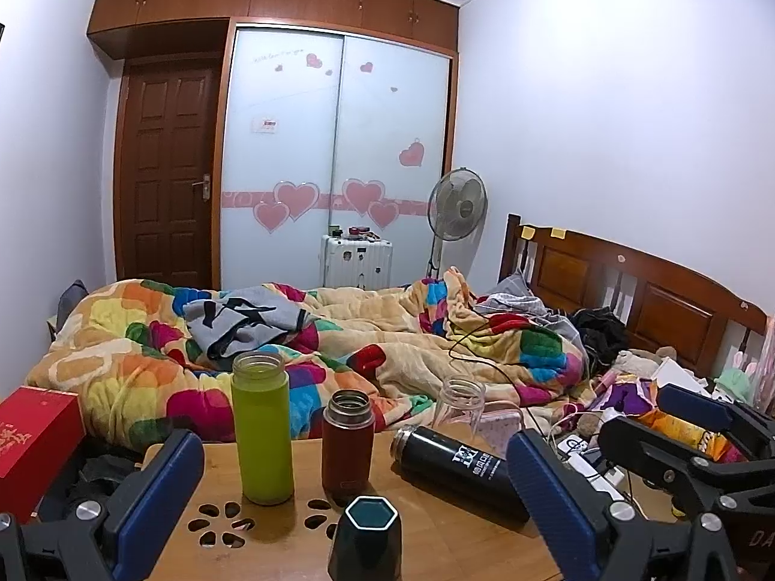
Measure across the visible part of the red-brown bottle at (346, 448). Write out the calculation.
Real size ≈ 6.0 cm
Edge pixels: (321, 448), (372, 449)
Size in pixels = √((372 − 321)² + (449 − 448)²) = 51 px
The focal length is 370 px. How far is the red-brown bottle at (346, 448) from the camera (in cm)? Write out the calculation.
Depth = focal length × real size / size in pixels = 370 × 6.0 / 51 = 43.5 cm
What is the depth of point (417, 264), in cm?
260.4
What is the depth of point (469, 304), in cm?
119.7
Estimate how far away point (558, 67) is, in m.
1.292
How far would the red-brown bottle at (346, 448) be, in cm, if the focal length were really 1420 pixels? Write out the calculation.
Depth = focal length × real size / size in pixels = 1420 × 6.0 / 51 = 167.1 cm
